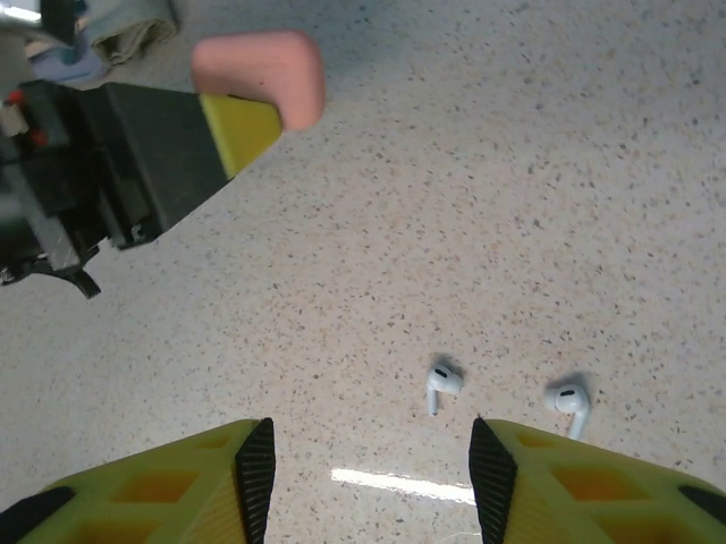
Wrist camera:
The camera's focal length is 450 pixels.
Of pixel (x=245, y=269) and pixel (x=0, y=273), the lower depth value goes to pixel (x=0, y=273).
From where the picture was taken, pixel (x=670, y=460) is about 227 mm away.
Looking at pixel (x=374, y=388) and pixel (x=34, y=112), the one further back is pixel (x=374, y=388).
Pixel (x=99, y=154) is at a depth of 173 mm.
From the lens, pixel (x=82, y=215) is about 171 mm away.
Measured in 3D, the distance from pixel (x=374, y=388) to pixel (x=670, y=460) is 170 mm.
